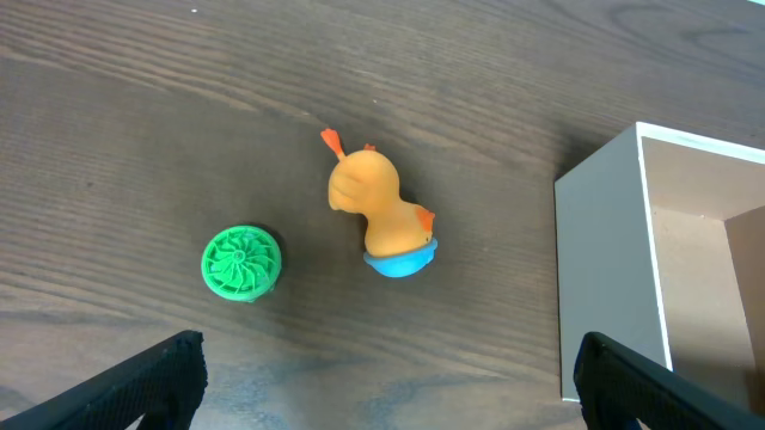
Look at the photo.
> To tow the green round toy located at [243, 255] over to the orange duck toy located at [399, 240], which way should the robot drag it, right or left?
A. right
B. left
A.
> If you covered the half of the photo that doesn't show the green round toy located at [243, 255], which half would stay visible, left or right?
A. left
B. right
A.
